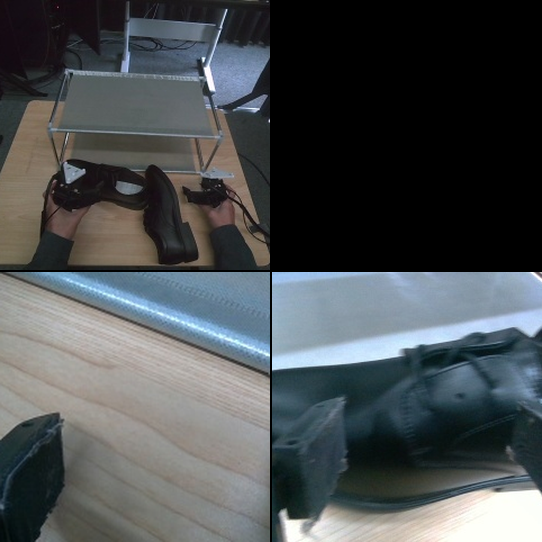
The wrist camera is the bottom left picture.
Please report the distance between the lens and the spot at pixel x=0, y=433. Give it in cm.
12.5
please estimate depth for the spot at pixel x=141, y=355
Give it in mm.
135
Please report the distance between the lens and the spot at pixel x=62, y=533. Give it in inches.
4.2
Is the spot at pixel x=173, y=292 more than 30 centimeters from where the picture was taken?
nope
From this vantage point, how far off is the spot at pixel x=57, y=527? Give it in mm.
107
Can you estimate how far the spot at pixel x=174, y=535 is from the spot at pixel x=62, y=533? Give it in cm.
3.7
